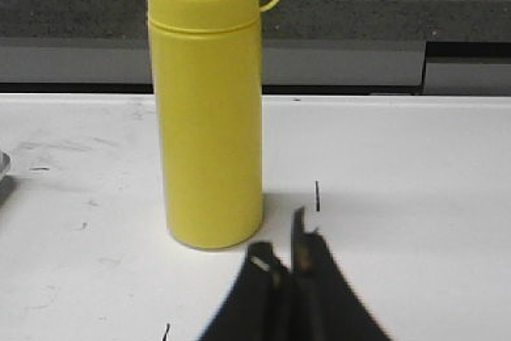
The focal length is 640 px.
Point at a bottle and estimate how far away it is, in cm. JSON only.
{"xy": [203, 22], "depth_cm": 32.8}
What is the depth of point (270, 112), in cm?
56.9
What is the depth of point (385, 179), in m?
0.475
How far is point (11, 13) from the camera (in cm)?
56.3
